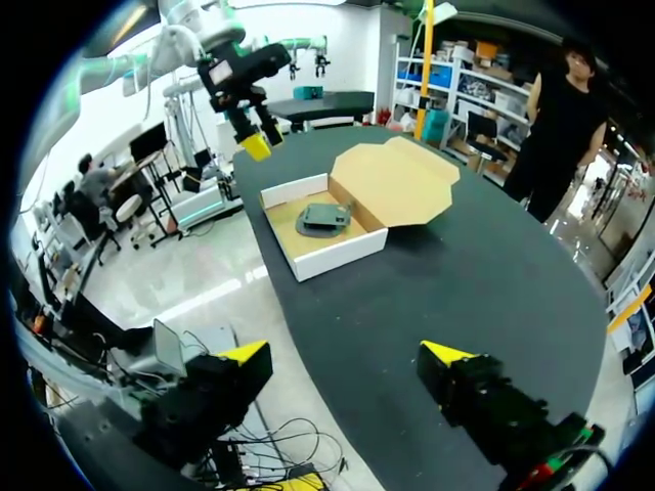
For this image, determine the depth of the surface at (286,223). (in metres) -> Around 0.367 metres
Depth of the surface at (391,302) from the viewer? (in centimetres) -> Around 27.2 centimetres
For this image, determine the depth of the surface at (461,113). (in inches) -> Around 77.9 inches
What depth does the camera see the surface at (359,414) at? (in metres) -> Around 0.182 metres
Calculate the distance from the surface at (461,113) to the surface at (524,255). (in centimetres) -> Around 279.8 centimetres
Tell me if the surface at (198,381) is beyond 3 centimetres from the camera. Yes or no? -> Yes
